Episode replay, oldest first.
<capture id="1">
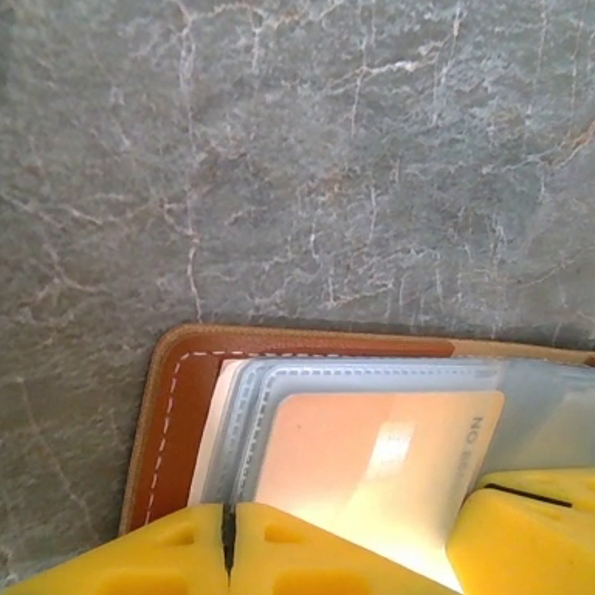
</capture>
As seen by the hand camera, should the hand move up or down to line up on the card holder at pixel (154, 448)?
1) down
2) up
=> 2
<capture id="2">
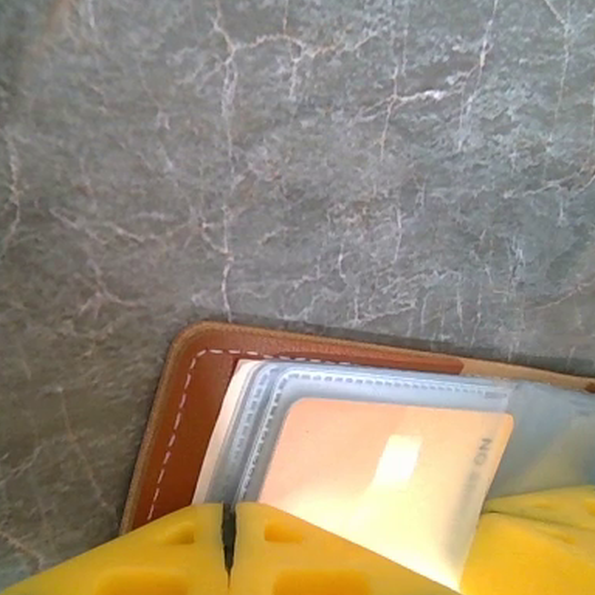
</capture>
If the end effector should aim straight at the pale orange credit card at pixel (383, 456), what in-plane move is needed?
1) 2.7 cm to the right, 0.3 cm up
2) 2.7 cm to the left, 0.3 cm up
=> 1
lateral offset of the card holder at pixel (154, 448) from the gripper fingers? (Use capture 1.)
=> 1.1 cm to the left
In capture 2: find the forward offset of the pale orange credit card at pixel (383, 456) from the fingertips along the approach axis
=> 1.6 cm
